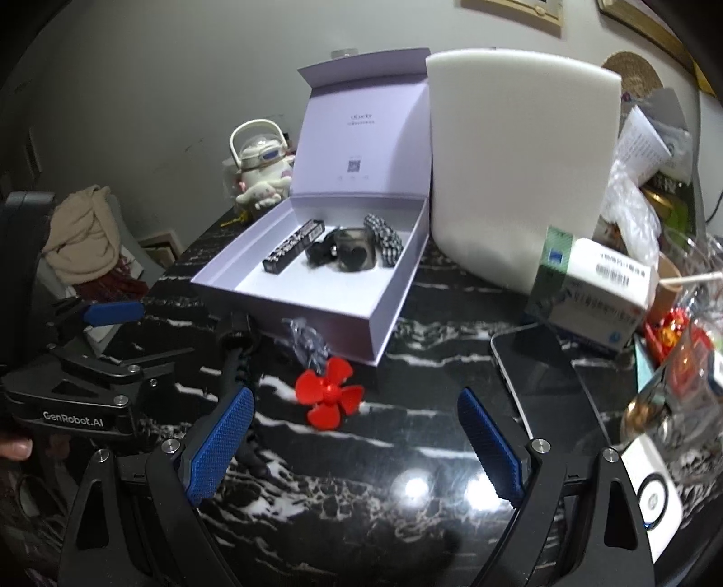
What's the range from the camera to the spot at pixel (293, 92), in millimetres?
498 millimetres
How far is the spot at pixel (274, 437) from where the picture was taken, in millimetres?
199 millimetres
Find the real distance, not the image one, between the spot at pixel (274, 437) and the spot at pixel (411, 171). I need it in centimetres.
34.6 centimetres
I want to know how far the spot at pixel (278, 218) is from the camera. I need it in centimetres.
40.0 centimetres
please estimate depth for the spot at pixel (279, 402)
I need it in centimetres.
22.3 centimetres
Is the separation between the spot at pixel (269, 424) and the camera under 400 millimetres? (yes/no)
yes
